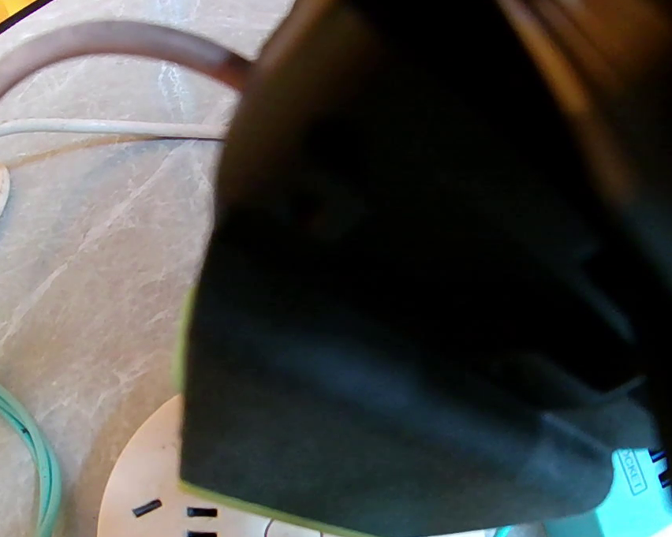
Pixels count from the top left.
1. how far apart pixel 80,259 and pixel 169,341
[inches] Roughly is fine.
~2 inches
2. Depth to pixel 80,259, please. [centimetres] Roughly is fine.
~20 centimetres
